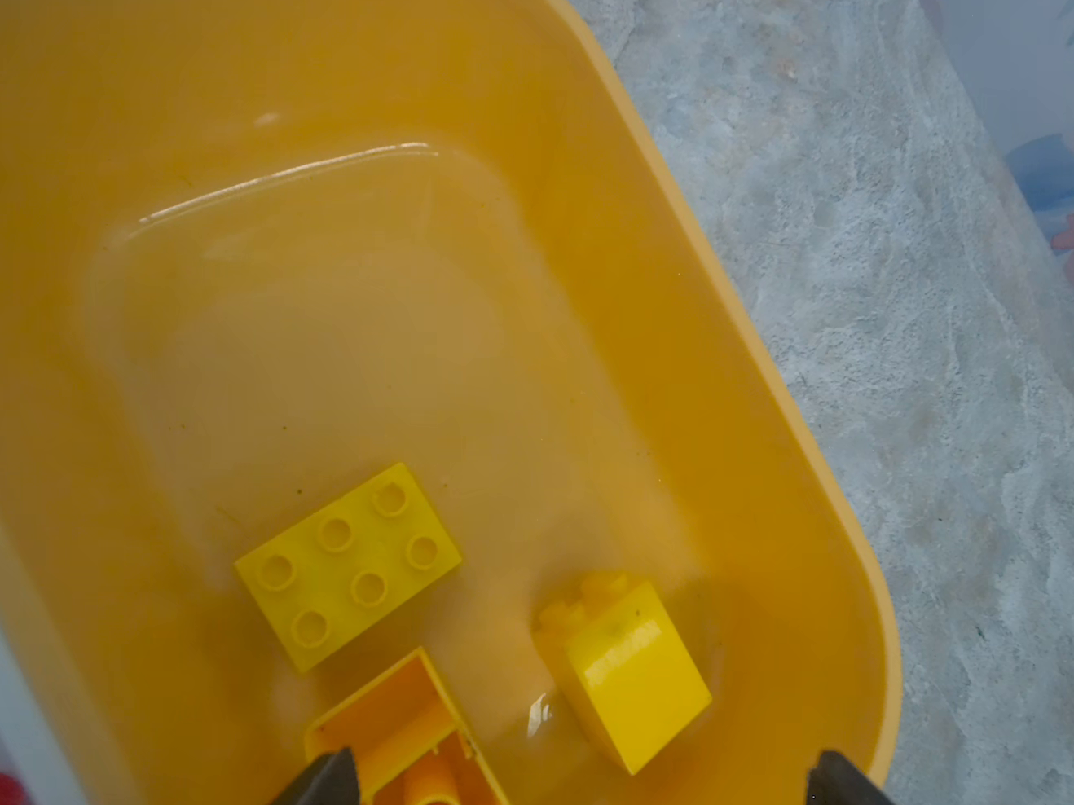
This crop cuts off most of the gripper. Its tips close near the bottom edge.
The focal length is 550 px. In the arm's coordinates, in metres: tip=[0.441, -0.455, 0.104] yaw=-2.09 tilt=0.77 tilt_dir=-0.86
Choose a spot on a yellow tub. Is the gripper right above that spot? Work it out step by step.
Yellow tub: at (243, 236)
Going straight down, the gripper lands at: (493, 712)
Error right in the picture ≈ -0.083 m
Error up in the picture ≈ 0.135 m
Picture right, in the arm's axes = (cos(yaw), sin(yaw)) = (cos(-2.09), sin(-2.09)) = (-0.496, -0.868)
Picture up, in the arm's axes = (-sin(yaw), cos(yaw)) = (0.868, -0.496)
Move = error right × picture right + error up × picture up = -0.083 × (-0.496, -0.868) + 0.135 × (0.868, -0.496) = (0.158, 0.005) m
Goal = tip + move = (0.441, -0.455) + (0.158, 0.005) = (0.599, -0.450) m
Length of the move = √(0.158² + 0.005²) = 0.158 m
Lined up (within 0.02 m)? 0.158 ≥ 0.02, so no
